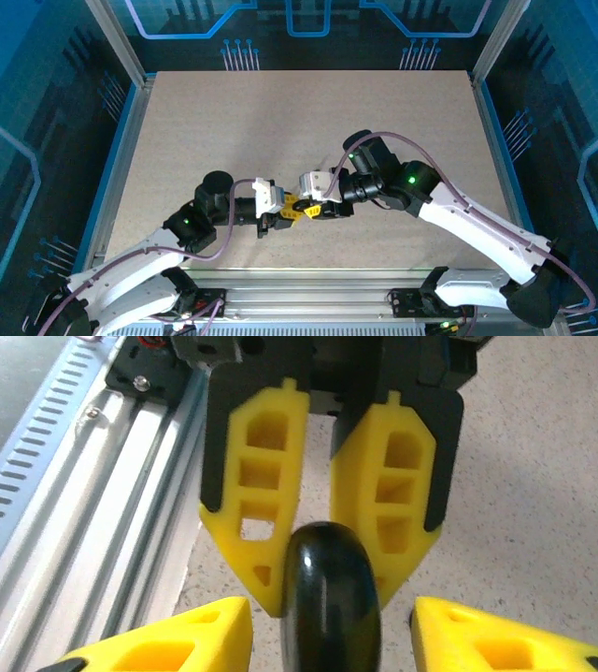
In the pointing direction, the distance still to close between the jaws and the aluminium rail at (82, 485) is 21.8 cm.
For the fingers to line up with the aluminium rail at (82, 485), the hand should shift 20.5 cm left.
